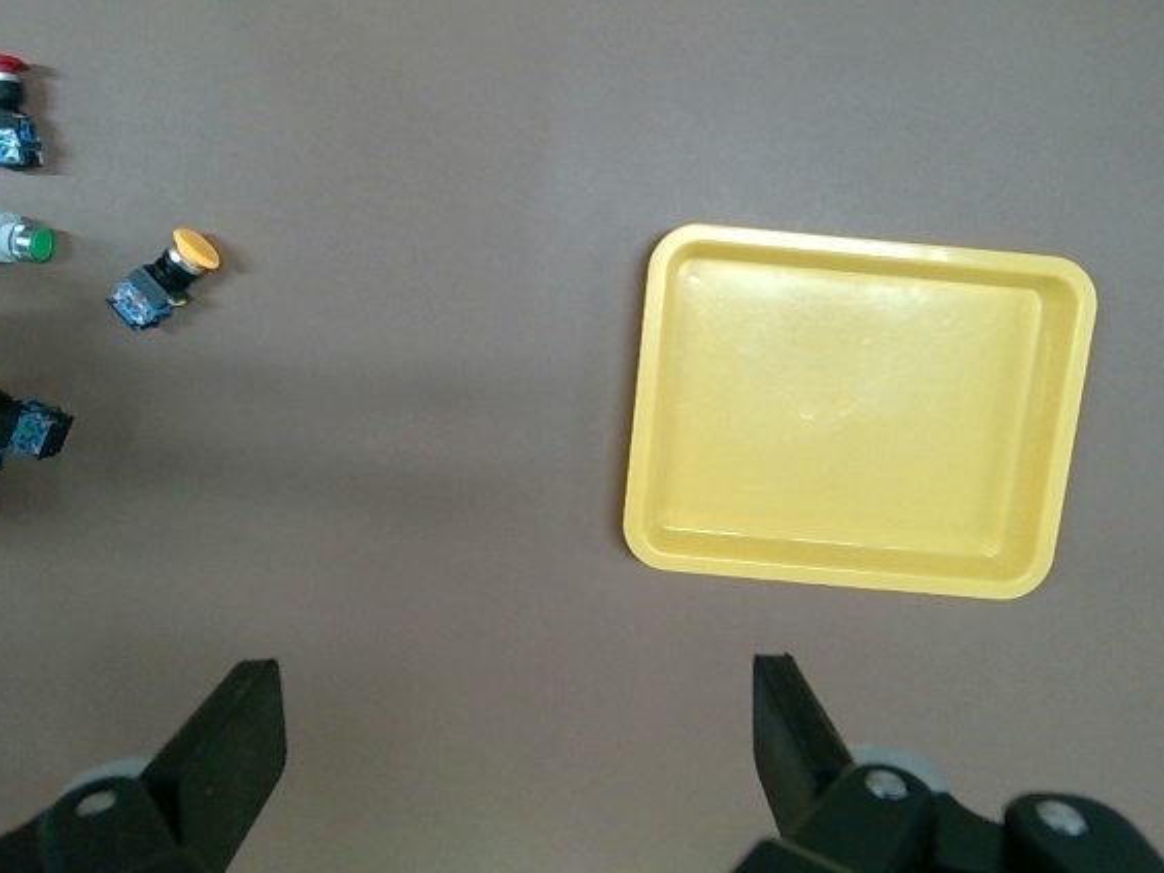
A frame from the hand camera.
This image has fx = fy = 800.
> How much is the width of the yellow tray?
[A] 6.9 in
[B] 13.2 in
[B] 13.2 in
